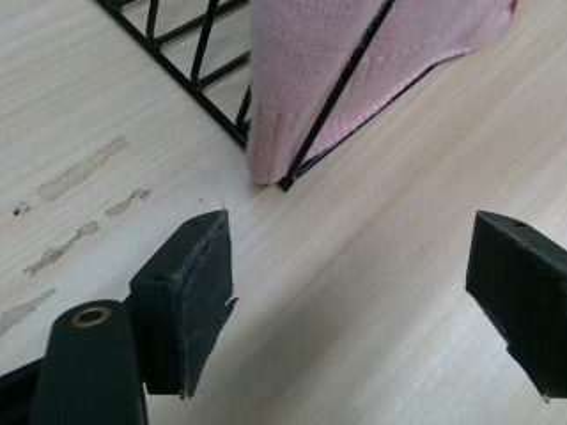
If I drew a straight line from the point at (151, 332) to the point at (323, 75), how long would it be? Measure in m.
0.078 m
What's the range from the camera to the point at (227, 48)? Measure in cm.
19.5 cm
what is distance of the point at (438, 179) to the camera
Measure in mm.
172 mm
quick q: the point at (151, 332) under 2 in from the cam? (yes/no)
no
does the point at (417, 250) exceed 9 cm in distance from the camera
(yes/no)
yes
